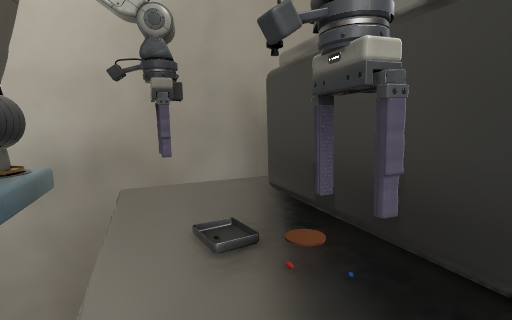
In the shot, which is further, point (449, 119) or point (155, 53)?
point (155, 53)

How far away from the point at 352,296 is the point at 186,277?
0.888 feet

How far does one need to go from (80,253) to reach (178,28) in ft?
4.110

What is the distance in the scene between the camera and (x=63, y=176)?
4.689 ft

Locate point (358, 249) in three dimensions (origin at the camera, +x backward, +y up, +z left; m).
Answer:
(-0.599, -0.181, -0.207)

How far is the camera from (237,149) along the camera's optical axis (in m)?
1.730

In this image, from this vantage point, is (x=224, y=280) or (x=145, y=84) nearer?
(x=224, y=280)

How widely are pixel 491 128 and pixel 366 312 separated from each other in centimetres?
30.3

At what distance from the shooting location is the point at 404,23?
52.6 centimetres

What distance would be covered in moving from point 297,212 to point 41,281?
137.5 centimetres

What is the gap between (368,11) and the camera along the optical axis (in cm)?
24.4

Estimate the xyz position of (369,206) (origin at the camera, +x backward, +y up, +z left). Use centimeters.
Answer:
(-63.8, -10.0, -24.4)

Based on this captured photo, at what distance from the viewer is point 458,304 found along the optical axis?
41.4 centimetres

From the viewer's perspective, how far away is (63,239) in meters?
1.457

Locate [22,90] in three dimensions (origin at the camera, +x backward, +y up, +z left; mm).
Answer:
(-1337, 314, 1054)

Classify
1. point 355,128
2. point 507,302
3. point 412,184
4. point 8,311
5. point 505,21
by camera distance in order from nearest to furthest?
point 505,21, point 507,302, point 412,184, point 355,128, point 8,311

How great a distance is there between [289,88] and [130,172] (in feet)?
3.299

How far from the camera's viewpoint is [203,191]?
116.1cm

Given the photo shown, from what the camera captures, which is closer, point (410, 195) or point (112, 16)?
point (410, 195)

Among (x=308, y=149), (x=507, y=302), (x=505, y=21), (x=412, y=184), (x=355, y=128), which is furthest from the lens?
(x=308, y=149)

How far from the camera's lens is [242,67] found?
66.53 inches

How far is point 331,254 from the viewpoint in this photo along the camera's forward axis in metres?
0.580

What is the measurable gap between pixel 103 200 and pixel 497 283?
155.6 centimetres
